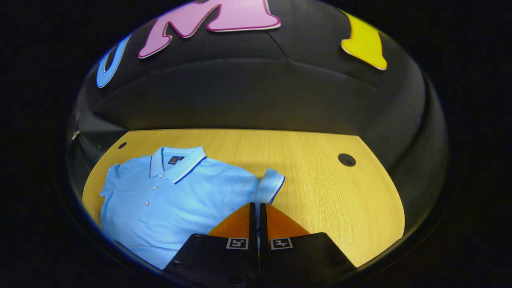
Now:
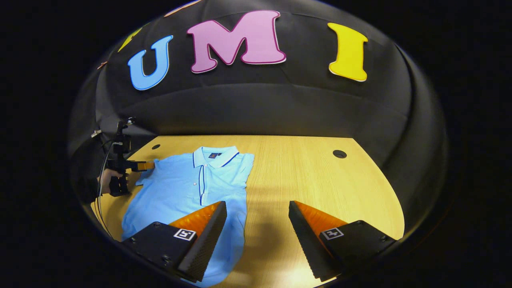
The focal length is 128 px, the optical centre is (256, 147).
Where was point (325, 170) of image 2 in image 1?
[330, 189]
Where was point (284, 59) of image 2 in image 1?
[277, 24]
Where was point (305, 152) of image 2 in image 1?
[301, 157]
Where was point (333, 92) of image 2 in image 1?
[345, 76]
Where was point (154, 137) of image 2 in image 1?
[124, 133]
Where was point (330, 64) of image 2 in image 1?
[343, 41]
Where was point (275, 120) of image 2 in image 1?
[261, 110]
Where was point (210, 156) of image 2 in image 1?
[170, 161]
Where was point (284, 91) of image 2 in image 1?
[275, 68]
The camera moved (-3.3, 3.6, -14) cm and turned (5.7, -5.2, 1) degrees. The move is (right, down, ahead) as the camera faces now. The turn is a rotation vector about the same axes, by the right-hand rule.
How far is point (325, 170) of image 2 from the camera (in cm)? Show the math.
In image 1: (330, 189)
Lens distortion: too large to triangulate
Estimated depth ≈ 32.5 cm
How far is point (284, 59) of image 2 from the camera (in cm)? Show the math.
In image 1: (277, 24)
Lens distortion: too large to triangulate
Estimated depth ≈ 30.9 cm
